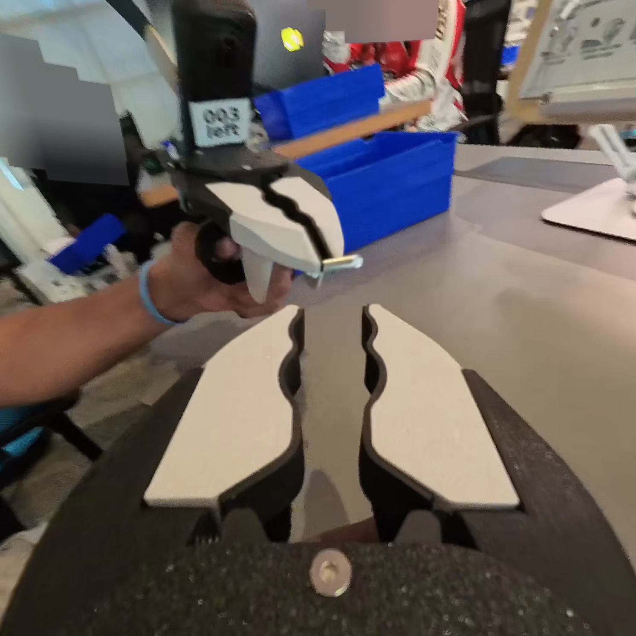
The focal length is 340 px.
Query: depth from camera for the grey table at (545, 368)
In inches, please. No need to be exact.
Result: 9 inches
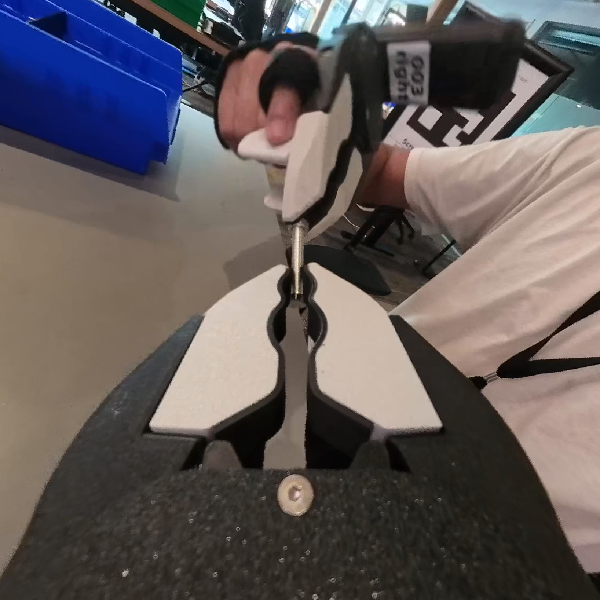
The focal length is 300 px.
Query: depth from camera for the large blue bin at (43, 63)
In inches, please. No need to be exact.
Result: 10 inches
